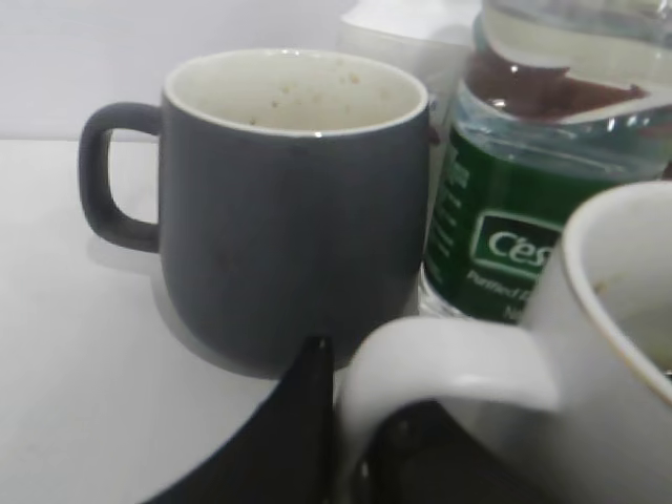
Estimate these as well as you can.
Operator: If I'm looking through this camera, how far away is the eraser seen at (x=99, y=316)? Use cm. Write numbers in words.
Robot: Can't see any eraser
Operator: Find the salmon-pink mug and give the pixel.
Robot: No salmon-pink mug in view
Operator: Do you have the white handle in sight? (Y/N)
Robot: Y
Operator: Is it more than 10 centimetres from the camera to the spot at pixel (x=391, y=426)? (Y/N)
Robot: N
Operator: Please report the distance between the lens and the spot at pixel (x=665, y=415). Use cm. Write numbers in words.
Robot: Six centimetres
